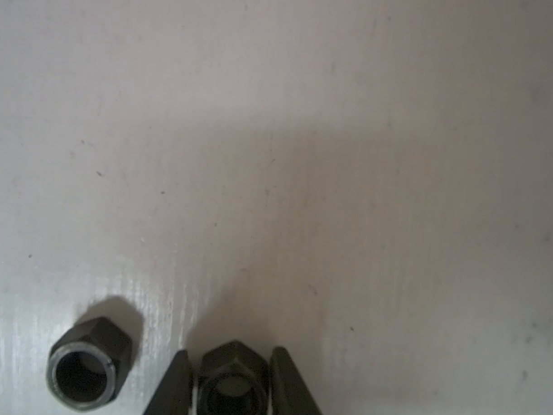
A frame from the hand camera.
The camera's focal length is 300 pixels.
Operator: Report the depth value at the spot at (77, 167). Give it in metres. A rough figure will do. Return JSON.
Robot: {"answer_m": 0.08}
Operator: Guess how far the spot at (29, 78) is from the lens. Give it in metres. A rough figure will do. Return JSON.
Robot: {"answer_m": 0.08}
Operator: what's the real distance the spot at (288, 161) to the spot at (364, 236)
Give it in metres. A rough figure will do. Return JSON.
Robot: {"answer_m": 0.03}
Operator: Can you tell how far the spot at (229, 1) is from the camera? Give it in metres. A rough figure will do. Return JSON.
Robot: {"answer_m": 0.08}
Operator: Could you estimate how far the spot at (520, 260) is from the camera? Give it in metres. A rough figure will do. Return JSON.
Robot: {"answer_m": 0.11}
